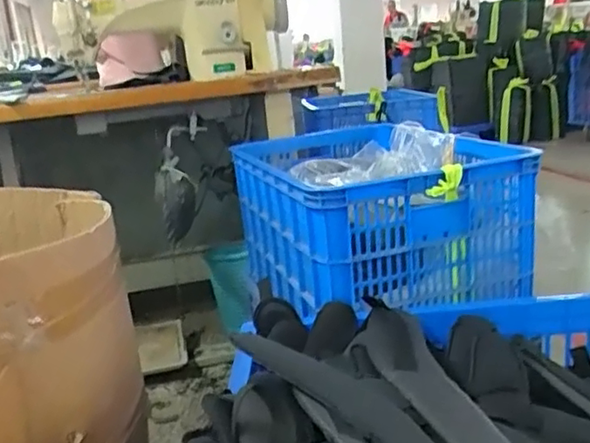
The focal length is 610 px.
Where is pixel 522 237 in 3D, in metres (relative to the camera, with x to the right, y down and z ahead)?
(0.379, 0.026, 1.019)

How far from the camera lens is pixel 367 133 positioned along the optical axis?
4.840ft

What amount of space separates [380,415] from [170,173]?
3.345 ft

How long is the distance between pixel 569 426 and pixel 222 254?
1115 mm

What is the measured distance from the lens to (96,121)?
58.18 inches

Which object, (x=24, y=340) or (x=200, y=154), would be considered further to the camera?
(x=200, y=154)

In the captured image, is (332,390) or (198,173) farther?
(198,173)

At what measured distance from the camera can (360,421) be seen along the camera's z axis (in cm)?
57.5

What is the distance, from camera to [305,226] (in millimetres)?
976

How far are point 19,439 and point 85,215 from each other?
1.442 ft

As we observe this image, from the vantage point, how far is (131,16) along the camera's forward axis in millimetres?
1578

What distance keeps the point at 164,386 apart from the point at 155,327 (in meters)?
0.24

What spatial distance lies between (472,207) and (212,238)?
933 mm

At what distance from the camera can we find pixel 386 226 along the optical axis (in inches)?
38.42

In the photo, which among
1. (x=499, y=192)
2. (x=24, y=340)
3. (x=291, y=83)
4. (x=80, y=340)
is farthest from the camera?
(x=291, y=83)

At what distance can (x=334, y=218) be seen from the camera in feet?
3.02

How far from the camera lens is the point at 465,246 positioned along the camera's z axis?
100.3 cm

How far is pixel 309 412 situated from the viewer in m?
0.58

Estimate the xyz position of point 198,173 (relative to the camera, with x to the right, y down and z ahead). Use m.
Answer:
(-0.286, -0.143, 1.794)

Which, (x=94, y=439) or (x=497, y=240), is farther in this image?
(x=497, y=240)

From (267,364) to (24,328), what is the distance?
0.25 m

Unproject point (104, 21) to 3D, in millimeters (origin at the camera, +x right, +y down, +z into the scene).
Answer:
(-457, -479, 1437)

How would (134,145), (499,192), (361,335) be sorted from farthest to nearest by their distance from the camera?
(134,145), (499,192), (361,335)
